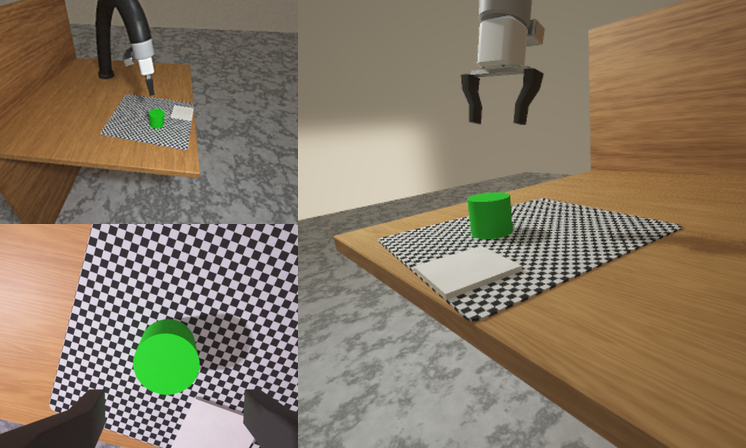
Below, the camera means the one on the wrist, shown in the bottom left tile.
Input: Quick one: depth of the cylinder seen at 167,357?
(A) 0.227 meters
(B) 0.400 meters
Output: A
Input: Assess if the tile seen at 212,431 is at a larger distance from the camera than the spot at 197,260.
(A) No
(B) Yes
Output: B
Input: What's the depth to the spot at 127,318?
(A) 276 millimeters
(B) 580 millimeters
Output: A
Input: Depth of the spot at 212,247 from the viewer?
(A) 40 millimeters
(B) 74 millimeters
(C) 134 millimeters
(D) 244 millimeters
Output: D
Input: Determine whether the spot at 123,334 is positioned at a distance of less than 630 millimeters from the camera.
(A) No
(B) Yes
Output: B
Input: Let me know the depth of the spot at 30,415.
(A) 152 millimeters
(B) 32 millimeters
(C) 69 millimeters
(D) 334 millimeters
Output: D
